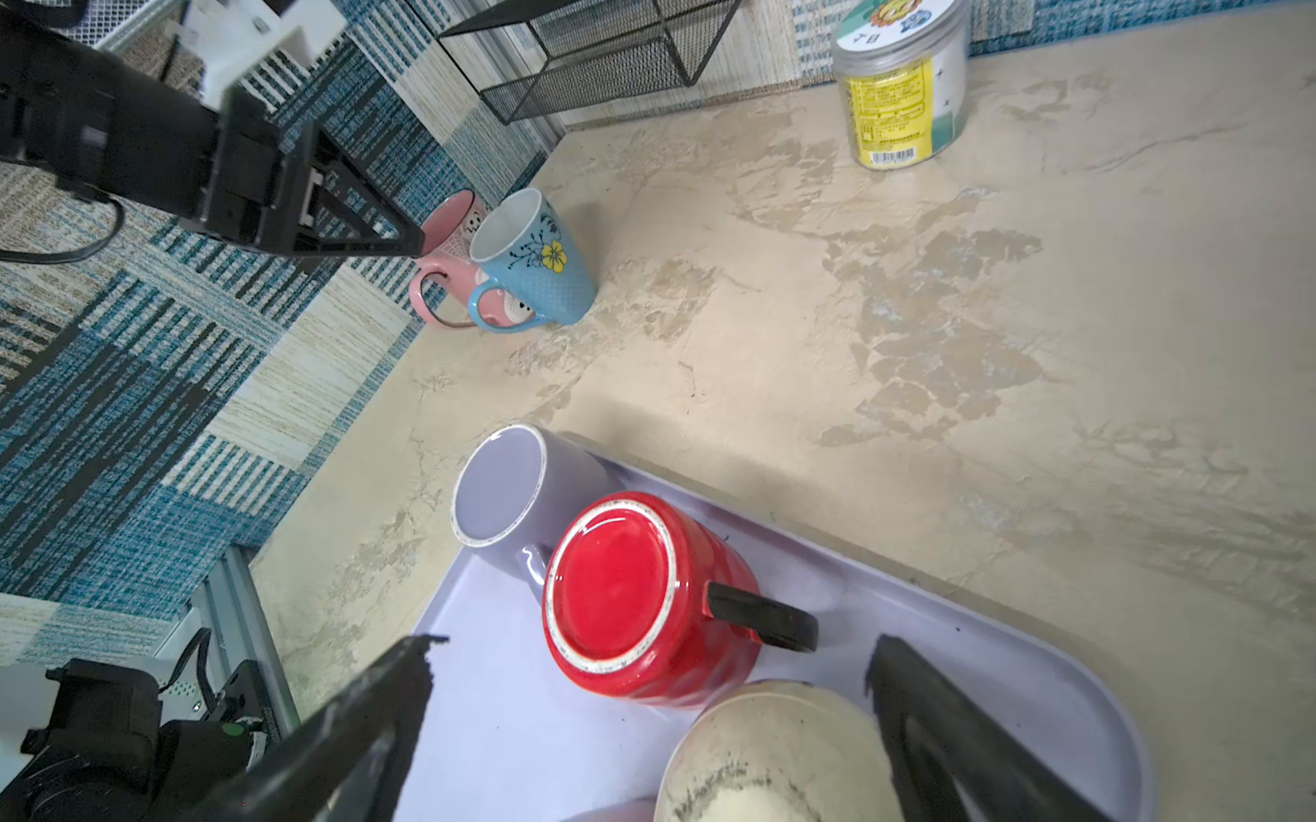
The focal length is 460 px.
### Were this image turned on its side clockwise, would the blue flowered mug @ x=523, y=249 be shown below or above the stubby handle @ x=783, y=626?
above

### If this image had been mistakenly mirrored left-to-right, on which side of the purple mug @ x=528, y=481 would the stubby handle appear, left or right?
left

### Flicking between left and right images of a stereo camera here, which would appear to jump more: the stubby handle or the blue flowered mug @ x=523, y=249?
the stubby handle

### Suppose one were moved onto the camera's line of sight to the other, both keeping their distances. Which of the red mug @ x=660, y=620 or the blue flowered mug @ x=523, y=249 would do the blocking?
the red mug

